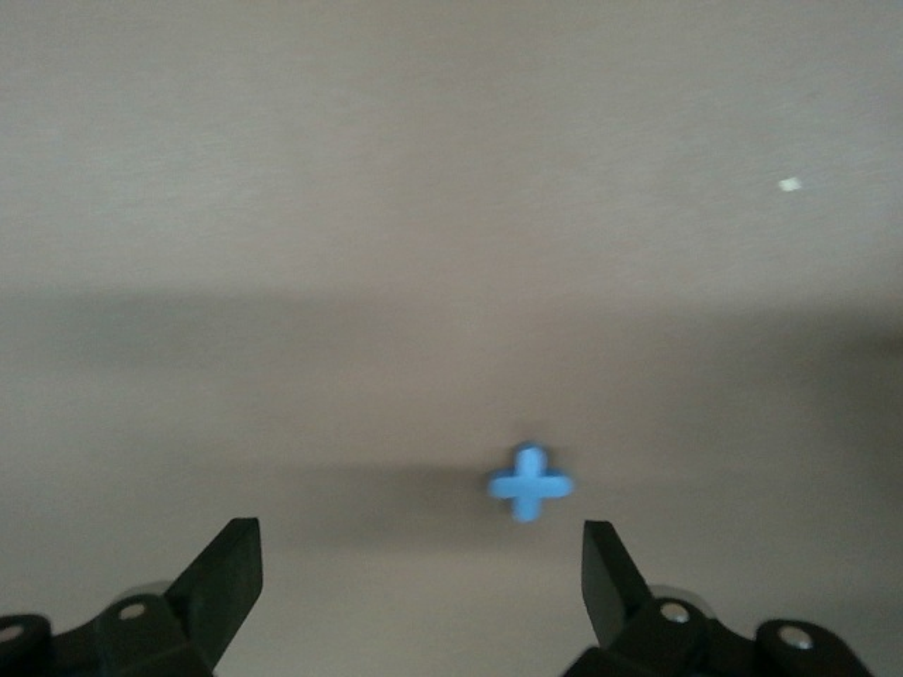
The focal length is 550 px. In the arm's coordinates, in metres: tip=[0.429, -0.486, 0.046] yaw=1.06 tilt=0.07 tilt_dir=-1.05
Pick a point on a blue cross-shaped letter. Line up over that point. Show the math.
Blue cross-shaped letter: at (528, 483)
Where the gripper would land: (435, 479)
Gap right in the image ≈ 0.037 m
Gap up in the image ≈ 0.000 m
Image right, in the arm's axes = (cos(yaw), sin(yaw)) = (cos(1.06), sin(1.06)) = (0.489, 0.872)
Image up, in the arm's axes = (-sin(yaw), cos(yaw)) = (-0.872, 0.489)
Move = gap right × image right + gap up × image up = 0.037 × (0.489, 0.872) + 0.000 × (-0.872, 0.489) = (0.018, 0.032) m
Target = tip + move = (0.429, -0.486) + (0.018, 0.032) = (0.447, -0.454) m
Length of the move = √(0.018² + 0.032²) = 0.037 m
Lined up already (within 0.02 m)? 0.037 ≥ 0.02, so no
